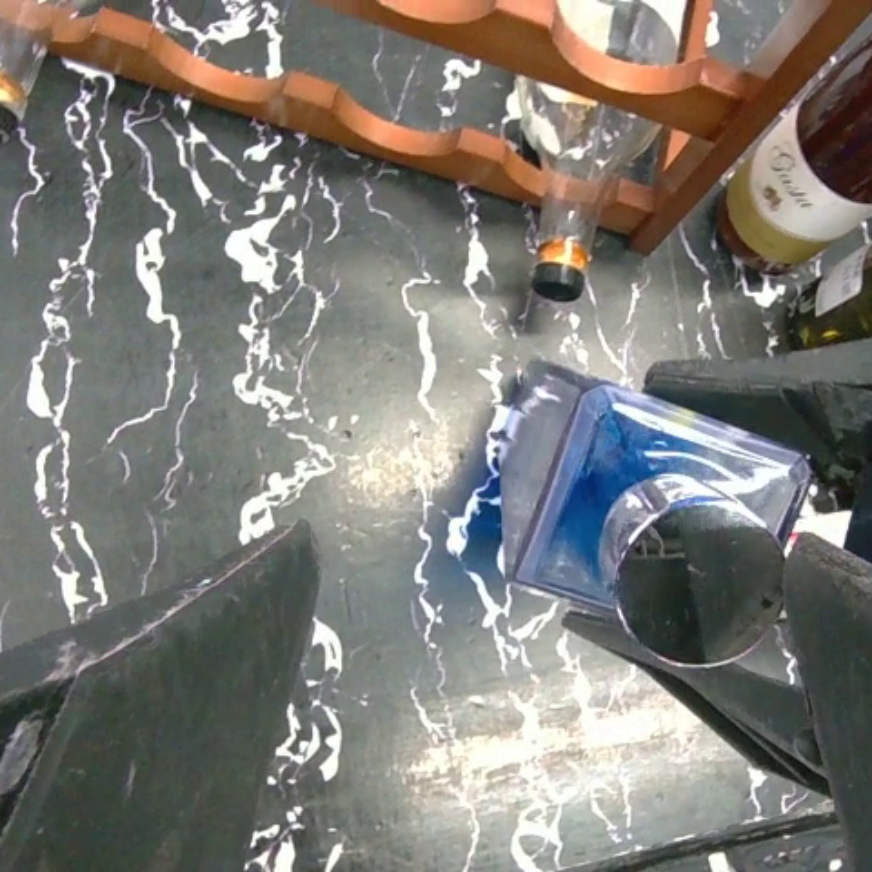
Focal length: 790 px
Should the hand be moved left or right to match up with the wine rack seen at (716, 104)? right
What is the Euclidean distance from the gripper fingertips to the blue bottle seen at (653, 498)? 27mm
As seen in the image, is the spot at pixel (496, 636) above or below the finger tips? below
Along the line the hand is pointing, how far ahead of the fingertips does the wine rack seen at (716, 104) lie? 266mm
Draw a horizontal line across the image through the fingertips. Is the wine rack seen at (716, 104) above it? yes
